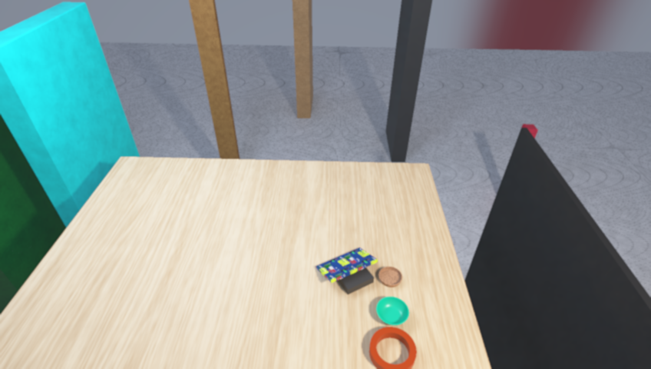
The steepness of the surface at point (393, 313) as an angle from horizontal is 1°.
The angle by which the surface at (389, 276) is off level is 0°.
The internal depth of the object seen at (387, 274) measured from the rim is 1.0 centimetres.
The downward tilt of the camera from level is 39°.
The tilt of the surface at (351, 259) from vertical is 68°.
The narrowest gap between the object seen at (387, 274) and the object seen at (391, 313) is 4.4 centimetres.
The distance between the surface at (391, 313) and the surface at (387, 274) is 12.1 centimetres.
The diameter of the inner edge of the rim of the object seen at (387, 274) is 6.0 centimetres.
